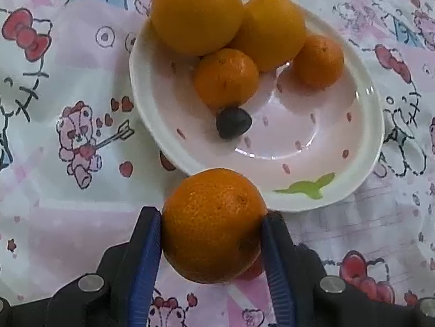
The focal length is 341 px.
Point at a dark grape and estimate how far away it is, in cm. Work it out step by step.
Location: (233, 123)
Edges: (216, 128), (250, 115)
Span in pixels = √((250 − 216)² + (128 − 115)²) = 36 px
Physical span ≈ 2.4 cm
Depth = focal length × physical span / span in pixels = 341 × 2.4 / 36 = 22.7 cm
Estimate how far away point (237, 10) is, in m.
0.217
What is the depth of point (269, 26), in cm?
23.0
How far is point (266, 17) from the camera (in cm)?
23.1
